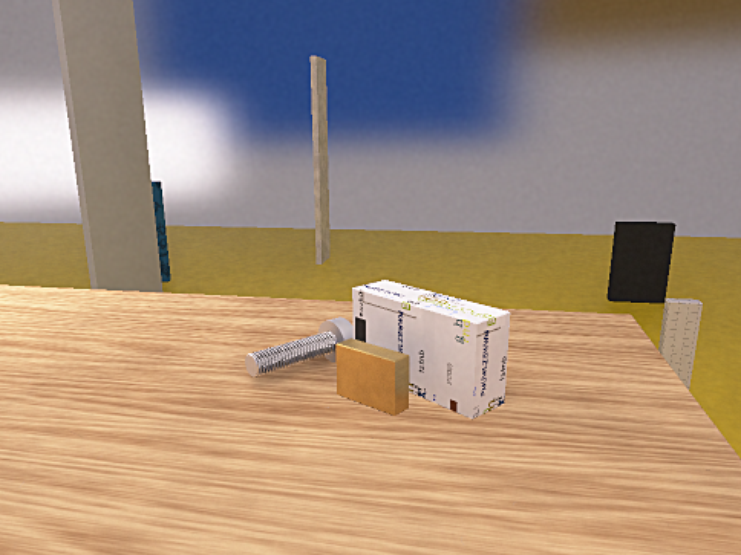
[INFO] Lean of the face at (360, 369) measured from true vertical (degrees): 0
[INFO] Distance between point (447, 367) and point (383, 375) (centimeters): 4.7
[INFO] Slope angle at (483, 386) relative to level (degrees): 90
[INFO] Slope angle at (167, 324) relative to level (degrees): 0
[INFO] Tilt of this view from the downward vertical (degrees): 76
